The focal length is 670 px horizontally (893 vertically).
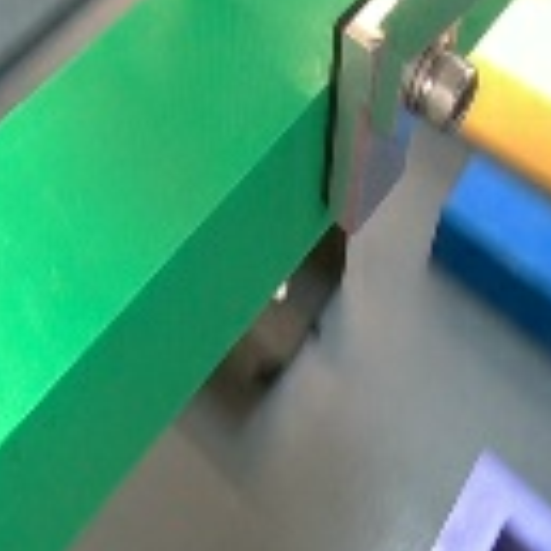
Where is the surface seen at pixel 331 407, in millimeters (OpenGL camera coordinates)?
(29, -52, -351)

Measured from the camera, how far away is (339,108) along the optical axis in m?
0.115

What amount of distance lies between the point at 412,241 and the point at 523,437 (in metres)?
0.105

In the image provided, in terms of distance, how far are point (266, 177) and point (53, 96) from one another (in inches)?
1.40

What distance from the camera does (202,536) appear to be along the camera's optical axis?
1.052ft

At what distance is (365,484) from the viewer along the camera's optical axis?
0.333 metres

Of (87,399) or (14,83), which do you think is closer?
(87,399)

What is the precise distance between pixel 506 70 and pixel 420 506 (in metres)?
0.195

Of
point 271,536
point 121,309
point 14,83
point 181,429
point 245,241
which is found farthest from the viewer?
point 14,83

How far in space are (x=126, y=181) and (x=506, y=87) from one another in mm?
343

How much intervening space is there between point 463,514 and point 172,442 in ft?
0.468

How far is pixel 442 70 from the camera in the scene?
0.354ft

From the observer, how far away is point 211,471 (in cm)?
33.5

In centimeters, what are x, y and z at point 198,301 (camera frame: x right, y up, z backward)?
(-1.3, -0.3, -10.8)

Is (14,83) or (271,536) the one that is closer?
(271,536)

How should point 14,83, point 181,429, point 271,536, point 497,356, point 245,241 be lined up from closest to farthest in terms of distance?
point 245,241
point 271,536
point 181,429
point 497,356
point 14,83

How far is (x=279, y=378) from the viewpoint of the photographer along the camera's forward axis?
0.359 metres

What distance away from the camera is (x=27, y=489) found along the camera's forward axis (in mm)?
93

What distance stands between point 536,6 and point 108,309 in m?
0.393

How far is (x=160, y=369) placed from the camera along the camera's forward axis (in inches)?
4.28

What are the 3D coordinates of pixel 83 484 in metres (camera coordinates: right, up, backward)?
(-0.031, -0.025, -0.106)

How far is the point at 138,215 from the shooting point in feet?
0.317

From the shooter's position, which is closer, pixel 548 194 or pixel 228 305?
pixel 228 305
